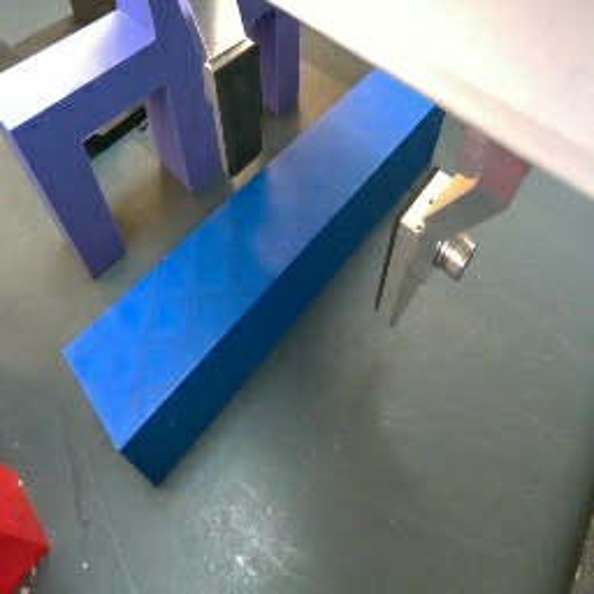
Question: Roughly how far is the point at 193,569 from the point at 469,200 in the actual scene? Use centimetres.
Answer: Roughly 12.6cm in a straight line.

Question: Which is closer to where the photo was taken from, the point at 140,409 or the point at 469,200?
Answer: Closer: the point at 469,200

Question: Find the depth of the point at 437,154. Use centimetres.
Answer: The camera is 22.2cm from the point at 437,154.

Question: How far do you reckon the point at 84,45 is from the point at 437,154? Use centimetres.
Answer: Somewhere around 19.1cm.

